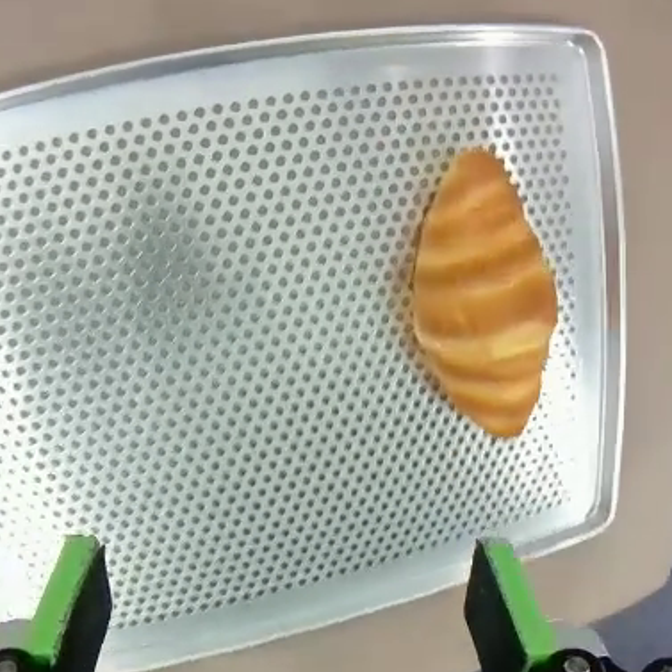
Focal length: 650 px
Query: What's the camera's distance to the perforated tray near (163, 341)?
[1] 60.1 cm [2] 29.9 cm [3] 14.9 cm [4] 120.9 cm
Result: [2]
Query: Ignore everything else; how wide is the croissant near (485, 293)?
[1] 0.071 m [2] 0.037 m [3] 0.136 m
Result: [1]
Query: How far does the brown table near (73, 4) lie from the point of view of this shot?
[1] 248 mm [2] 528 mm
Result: [1]
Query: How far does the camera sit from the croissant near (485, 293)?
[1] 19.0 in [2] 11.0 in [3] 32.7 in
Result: [2]
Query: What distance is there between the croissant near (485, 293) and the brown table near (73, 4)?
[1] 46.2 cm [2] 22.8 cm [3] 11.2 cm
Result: [2]
